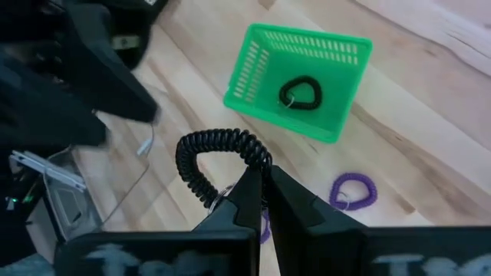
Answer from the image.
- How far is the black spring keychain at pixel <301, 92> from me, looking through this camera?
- I'd estimate 33.5 cm.
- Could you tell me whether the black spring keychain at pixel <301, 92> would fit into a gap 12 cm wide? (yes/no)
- yes
